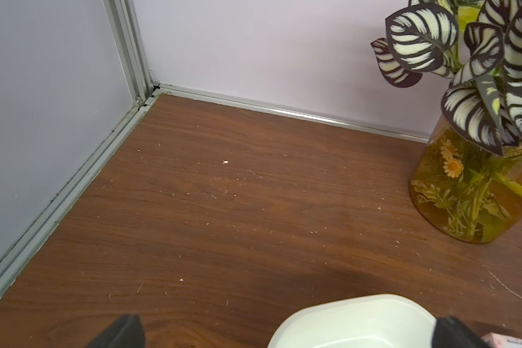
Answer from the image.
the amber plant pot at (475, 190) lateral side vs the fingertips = right
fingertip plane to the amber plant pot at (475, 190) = 9.4 inches
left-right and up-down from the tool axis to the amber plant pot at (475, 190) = right by 9.0 inches; down by 4.1 inches
